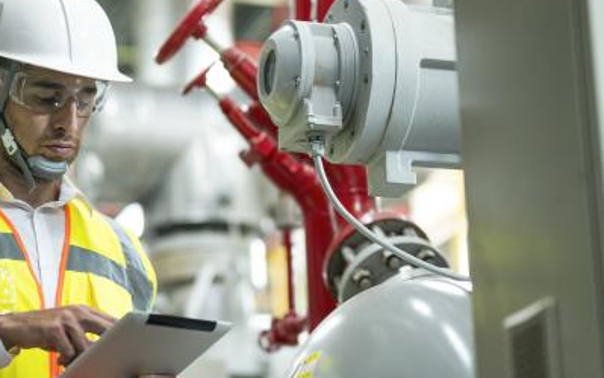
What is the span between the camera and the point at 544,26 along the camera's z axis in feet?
5.11

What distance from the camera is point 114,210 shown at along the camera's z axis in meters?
9.40

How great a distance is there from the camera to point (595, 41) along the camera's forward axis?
4.79ft

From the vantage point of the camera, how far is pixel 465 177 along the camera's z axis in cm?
172

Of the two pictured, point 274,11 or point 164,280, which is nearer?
point 164,280

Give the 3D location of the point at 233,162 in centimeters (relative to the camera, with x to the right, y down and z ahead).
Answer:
(-31, -12, 676)

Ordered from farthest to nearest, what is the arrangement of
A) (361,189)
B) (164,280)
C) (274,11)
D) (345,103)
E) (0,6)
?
(274,11), (164,280), (361,189), (0,6), (345,103)

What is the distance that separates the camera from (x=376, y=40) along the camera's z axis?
7.42 feet

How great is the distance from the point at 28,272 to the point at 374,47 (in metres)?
0.70

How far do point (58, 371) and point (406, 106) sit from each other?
2.34 ft

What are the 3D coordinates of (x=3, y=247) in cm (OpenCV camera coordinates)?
(-50, 10, 248)

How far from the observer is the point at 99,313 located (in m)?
2.23

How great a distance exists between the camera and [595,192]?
1.43 metres

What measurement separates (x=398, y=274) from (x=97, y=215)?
1.90 ft

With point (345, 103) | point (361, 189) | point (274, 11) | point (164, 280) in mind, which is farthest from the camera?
point (274, 11)

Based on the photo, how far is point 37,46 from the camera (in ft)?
8.64

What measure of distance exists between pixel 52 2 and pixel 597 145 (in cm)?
149

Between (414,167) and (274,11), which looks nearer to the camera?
(414,167)

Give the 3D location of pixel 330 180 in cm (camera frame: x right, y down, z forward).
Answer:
(7, -2, 345)

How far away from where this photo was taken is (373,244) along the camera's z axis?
2708 mm

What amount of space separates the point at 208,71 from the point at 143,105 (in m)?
3.23

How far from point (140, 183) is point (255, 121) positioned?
3.54m

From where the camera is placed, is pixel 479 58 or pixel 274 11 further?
pixel 274 11
